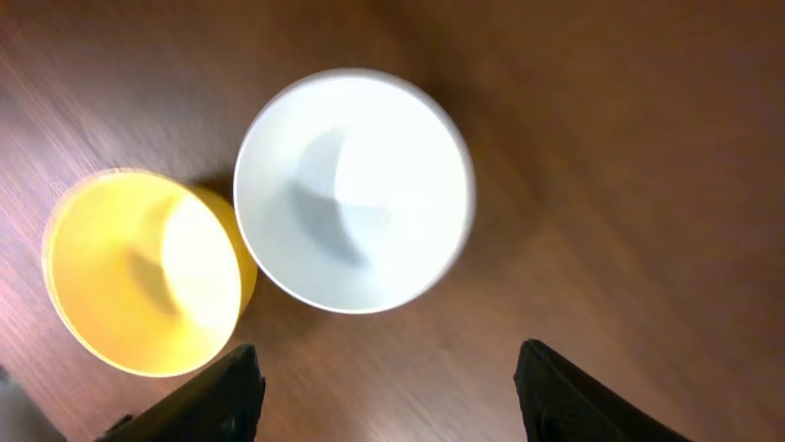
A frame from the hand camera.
Quick one: is the white bowl under 200 millimeters wide?
Answer: yes
Report the depth value at the white bowl.
Answer: Close to 241 millimeters.
